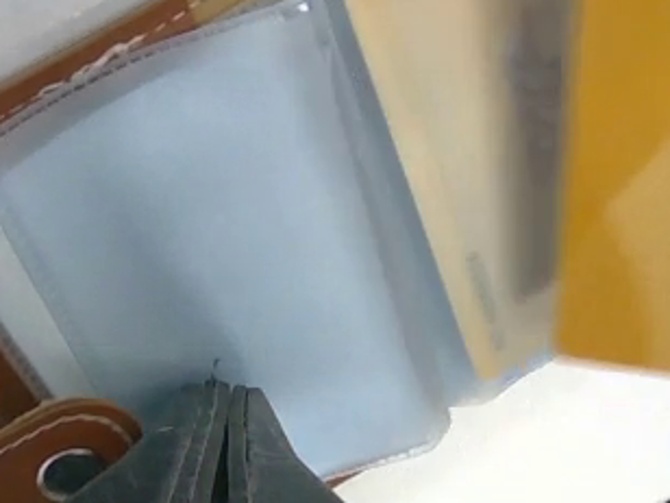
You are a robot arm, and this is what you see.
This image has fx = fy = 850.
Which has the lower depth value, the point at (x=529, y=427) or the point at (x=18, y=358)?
The point at (x=18, y=358) is in front.

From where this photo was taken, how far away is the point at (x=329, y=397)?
Maybe 15.1 cm.

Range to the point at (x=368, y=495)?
Somewhere near 18.6 cm.

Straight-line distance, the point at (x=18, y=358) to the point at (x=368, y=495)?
It comes to 9.0 cm.

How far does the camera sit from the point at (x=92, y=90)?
Around 11.6 cm.

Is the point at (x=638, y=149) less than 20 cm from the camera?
yes

